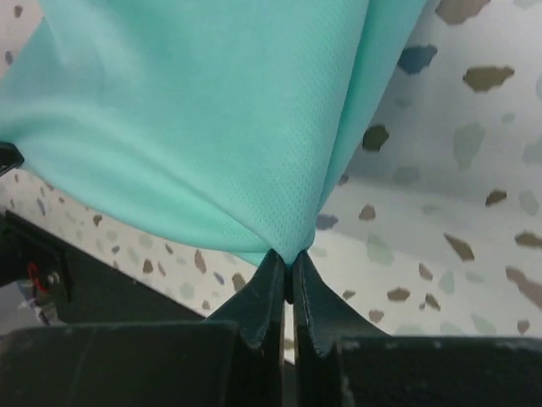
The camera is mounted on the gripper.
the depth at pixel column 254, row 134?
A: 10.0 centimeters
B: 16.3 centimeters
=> B
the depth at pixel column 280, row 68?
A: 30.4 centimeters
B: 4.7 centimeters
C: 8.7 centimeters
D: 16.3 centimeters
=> D
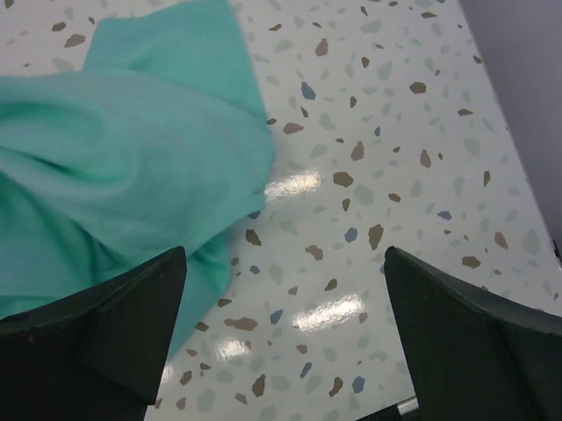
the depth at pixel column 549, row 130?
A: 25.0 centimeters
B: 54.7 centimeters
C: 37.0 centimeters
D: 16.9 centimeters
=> C
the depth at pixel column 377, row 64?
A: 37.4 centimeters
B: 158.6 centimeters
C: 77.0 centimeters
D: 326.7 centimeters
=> A
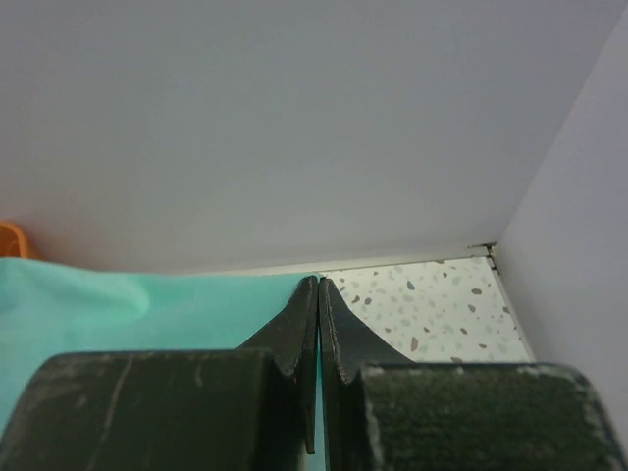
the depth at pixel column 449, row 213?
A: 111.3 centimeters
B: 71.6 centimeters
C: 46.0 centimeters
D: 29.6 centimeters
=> B
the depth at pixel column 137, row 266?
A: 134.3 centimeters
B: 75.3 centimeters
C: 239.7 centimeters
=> B
